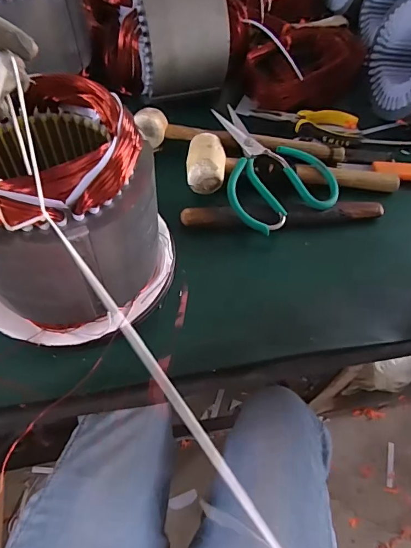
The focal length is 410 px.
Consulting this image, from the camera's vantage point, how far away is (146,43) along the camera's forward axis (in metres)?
0.493

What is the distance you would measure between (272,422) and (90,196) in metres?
0.406

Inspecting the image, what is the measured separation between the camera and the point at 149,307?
390 millimetres

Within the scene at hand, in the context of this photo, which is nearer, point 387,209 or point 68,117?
point 68,117

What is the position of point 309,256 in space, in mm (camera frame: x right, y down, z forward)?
(116, -20, 458)

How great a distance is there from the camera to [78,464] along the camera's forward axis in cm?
50.2

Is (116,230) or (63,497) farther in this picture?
(63,497)

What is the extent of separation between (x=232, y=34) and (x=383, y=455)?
3.563 ft

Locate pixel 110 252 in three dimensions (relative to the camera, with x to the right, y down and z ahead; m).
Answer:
(-0.069, -0.016, 0.293)

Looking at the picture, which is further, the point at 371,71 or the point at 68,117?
the point at 371,71

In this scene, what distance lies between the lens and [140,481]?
0.505 meters

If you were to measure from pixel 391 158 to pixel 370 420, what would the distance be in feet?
2.797

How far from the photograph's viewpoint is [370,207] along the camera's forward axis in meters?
0.475

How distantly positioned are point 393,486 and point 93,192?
1152 millimetres

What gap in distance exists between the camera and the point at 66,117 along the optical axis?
0.332 m

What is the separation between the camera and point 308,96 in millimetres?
630

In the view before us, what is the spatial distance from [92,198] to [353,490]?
1104 mm

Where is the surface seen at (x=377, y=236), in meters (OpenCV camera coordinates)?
(0.204, -0.045, 0.488)

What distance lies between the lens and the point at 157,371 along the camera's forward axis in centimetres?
21.2

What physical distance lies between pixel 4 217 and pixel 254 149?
0.322 m

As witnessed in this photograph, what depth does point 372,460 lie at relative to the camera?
109.5 centimetres

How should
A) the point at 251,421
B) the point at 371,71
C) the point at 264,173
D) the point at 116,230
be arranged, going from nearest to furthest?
1. the point at 116,230
2. the point at 264,173
3. the point at 251,421
4. the point at 371,71

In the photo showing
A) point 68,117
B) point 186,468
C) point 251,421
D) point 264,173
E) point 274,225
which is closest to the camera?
point 68,117
